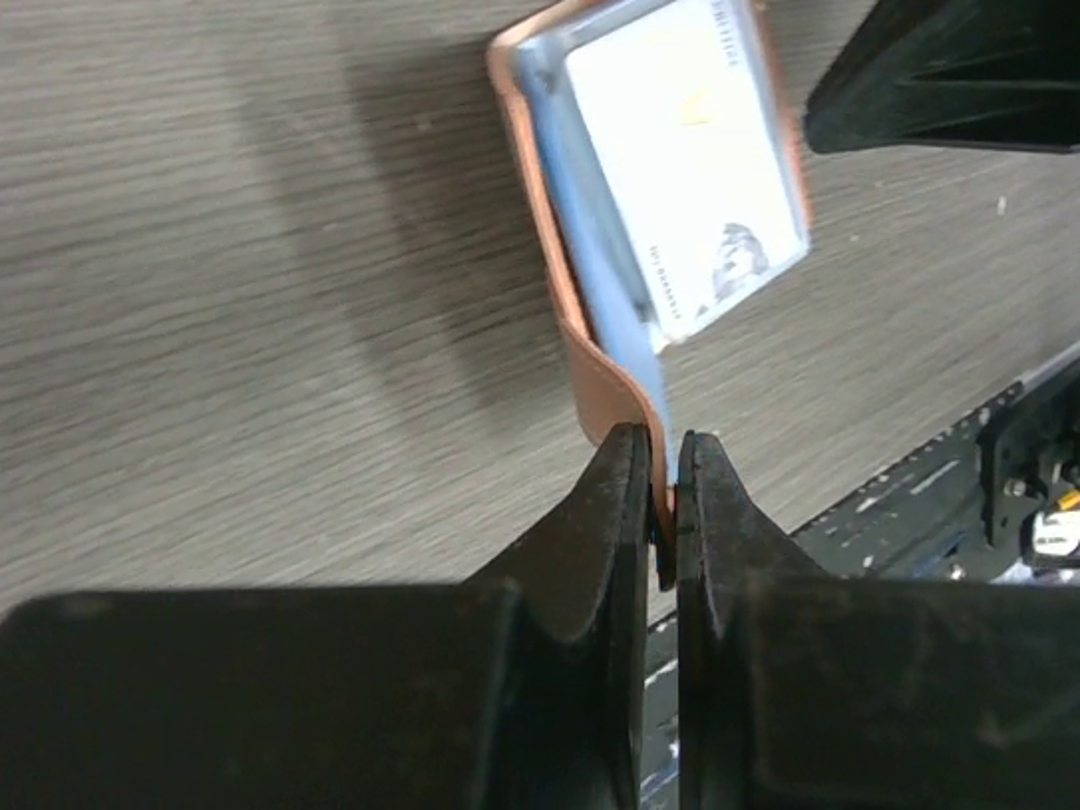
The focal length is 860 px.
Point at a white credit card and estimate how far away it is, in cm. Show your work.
Pixel: (669, 92)
Edges: (648, 14), (747, 293)
Apparent size = sqrt((747 - 648)^2 + (293 - 14)^2) = 296 px
True size: about 8.6 cm
Distance = focal length * true size / apparent size = 860 * 8.6 / 296 = 25.0 cm
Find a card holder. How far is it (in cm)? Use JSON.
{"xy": [581, 301], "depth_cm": 22.3}
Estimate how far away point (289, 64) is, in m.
0.180
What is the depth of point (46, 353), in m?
0.162
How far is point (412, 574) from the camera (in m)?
0.225
